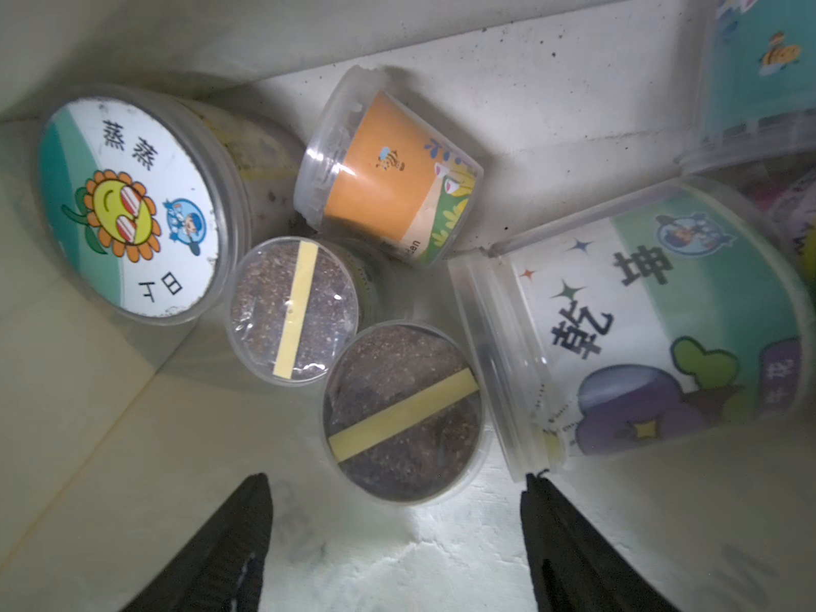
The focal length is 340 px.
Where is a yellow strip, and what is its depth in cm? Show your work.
Location: (308, 247)
Edges: (282, 377), (310, 242)
Apparent size = √((310 - 282)² + (377 - 242)²) = 138 px
Physical size ≈ 5.0 cm
Depth = focal length · physical size / apparent size = 340 · 5.0 / 138 = 12.3 cm
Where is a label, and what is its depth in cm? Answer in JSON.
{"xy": [124, 189], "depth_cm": 12.7}
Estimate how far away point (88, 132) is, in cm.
12.2
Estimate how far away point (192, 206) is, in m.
0.12
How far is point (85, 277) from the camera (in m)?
0.14
